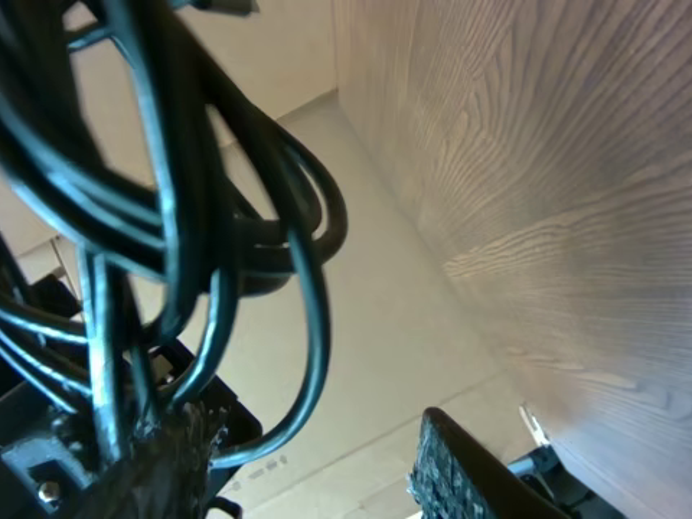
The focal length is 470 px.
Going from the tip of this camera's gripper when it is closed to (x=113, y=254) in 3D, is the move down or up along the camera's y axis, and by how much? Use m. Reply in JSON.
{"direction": "up", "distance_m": 0.035}

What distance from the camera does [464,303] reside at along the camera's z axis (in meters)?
0.879

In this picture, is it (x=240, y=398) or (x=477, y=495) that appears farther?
(x=240, y=398)

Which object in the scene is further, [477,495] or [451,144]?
[451,144]

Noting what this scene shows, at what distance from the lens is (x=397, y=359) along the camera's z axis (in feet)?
2.919

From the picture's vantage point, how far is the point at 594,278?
39.0cm

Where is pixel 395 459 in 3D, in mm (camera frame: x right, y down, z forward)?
(91, 368, 867)

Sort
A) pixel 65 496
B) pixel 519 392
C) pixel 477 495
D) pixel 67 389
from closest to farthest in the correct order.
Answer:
pixel 477 495, pixel 67 389, pixel 65 496, pixel 519 392

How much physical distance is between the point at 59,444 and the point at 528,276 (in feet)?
1.608

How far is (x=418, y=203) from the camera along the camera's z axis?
31.09 inches

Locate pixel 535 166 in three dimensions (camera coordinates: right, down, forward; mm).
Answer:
(150, -74, 378)

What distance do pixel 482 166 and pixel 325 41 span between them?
1.237ft

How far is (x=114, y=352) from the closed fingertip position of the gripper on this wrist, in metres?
0.043

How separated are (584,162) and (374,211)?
2.031ft

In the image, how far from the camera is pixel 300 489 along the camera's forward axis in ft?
2.834

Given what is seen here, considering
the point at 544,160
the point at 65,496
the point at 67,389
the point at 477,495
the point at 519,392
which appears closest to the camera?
the point at 477,495

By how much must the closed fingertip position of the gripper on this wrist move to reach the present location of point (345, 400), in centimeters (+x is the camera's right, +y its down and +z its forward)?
(0.4, 23.0, 78.7)

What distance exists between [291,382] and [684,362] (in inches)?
26.22

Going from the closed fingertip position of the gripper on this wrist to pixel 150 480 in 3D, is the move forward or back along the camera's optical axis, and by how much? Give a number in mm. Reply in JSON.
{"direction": "back", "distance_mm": 34}

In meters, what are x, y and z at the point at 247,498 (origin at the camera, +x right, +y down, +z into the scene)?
(-0.185, 0.447, 0.865)

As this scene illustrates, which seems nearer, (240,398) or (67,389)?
(67,389)

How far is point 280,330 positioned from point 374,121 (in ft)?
1.393

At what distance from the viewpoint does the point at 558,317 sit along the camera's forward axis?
50.8cm

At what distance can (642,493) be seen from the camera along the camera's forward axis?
0.573 meters

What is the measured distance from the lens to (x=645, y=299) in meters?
0.341

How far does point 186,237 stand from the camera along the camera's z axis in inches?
2.76

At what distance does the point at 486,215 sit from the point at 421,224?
0.318 m
